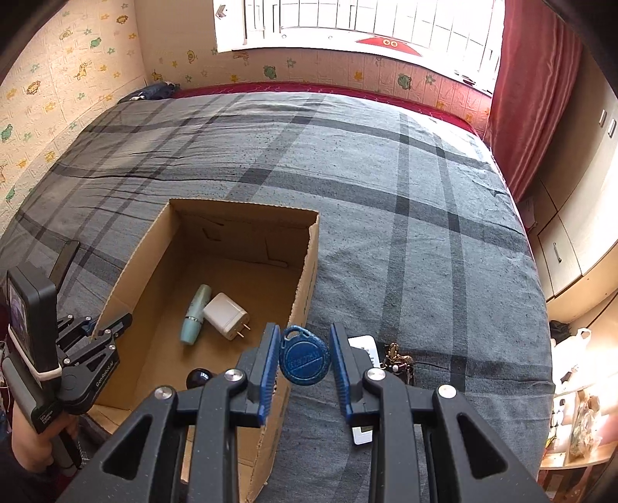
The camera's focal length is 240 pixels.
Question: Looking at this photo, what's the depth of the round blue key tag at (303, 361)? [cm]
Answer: The round blue key tag at (303, 361) sits about 11.5cm away.

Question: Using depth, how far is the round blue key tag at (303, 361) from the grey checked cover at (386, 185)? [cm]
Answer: approx 44.1cm

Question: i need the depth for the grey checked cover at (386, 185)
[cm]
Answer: It's 45.7cm away.

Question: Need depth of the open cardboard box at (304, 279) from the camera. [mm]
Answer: Approximately 223mm.

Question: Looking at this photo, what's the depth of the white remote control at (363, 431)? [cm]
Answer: Maybe 22.3cm.

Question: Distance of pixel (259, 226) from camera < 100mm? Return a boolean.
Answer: false

